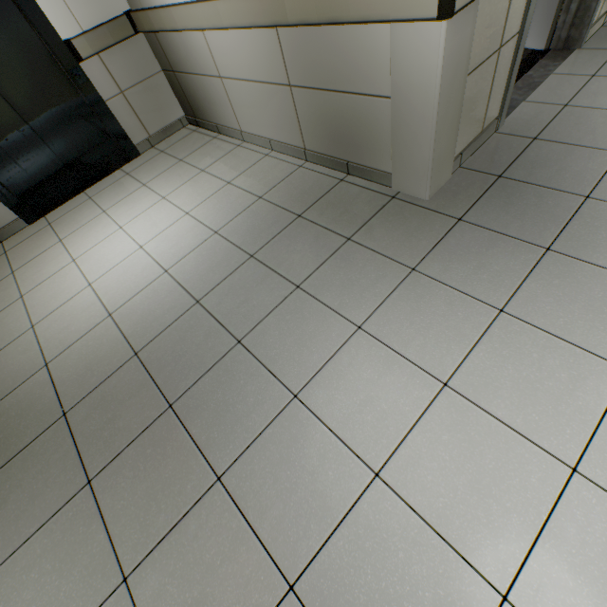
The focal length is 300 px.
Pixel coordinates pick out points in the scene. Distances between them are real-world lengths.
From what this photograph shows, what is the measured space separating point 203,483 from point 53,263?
2648 millimetres

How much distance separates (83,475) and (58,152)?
140 inches

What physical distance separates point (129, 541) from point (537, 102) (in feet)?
12.9

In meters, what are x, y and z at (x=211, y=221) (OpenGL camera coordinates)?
(-0.79, 0.70, -2.61)

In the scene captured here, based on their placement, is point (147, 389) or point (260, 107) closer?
point (147, 389)

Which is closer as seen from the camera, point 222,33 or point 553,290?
point 553,290

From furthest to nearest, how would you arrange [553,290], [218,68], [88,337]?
[218,68] > [88,337] > [553,290]

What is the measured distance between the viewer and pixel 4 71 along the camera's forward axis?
9.42 feet

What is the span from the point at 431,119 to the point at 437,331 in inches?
46.9

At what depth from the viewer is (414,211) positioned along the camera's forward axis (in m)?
2.08

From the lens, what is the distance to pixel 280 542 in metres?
1.20

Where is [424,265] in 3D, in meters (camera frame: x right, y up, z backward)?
(0.72, 0.23, -1.80)

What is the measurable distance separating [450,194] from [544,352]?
121 cm

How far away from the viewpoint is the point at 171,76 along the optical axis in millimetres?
3543

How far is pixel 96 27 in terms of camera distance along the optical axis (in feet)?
9.94

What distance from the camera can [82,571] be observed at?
1302mm

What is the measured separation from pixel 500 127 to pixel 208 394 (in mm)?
2884

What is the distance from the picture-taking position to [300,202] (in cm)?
246

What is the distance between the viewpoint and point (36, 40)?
291cm

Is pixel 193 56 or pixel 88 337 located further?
pixel 193 56

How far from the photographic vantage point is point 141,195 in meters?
3.19

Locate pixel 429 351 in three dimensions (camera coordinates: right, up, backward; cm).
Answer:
(62, -24, -150)

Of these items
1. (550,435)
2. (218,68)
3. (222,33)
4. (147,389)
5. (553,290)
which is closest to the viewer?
(550,435)
